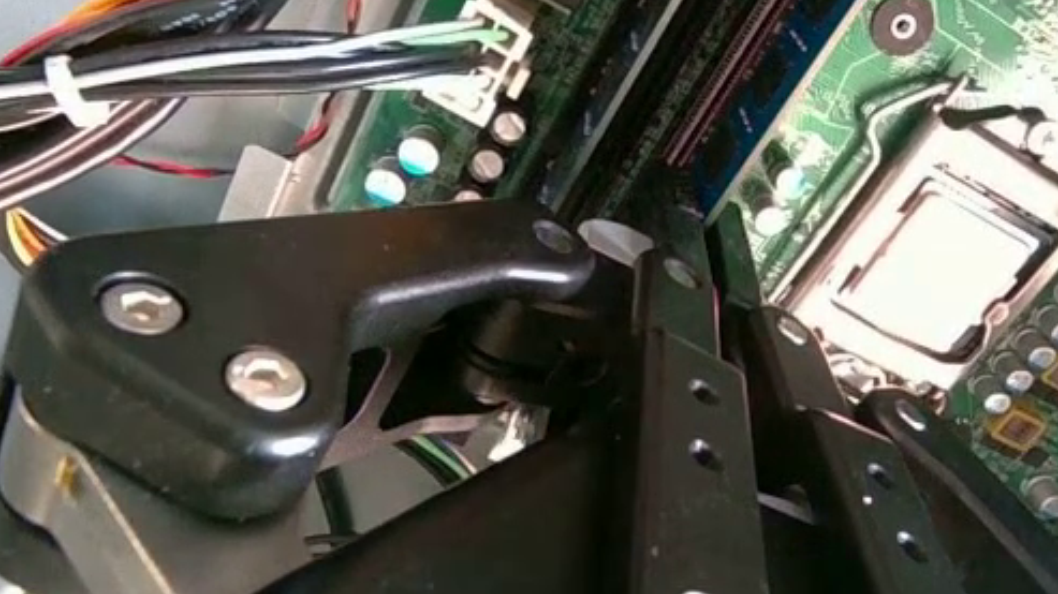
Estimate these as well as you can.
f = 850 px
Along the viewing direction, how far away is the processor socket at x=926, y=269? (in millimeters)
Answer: Close to 180mm.
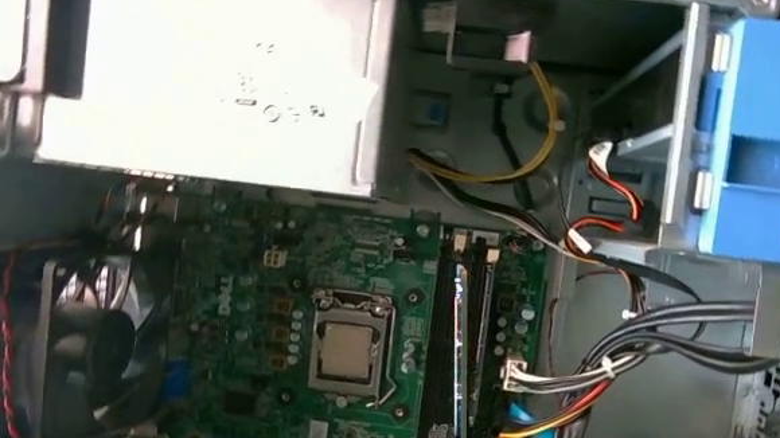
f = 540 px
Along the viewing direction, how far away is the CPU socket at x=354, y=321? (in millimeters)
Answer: Close to 338mm.
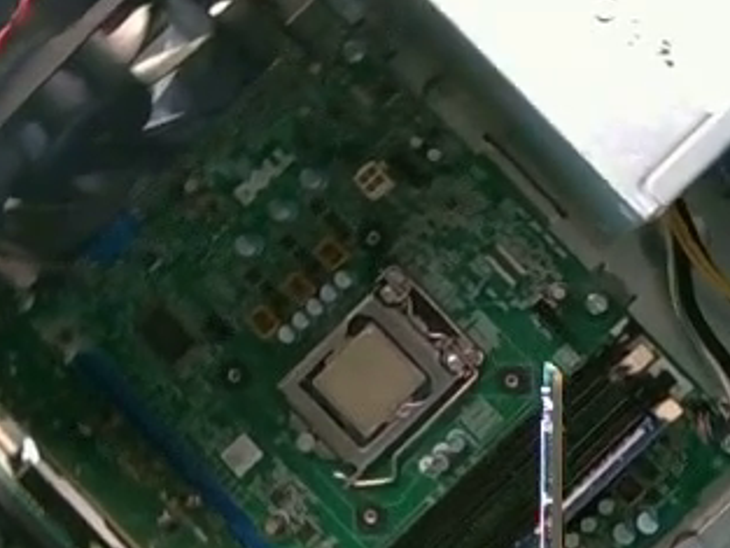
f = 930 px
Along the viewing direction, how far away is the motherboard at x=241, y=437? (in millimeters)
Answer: Close to 354mm.
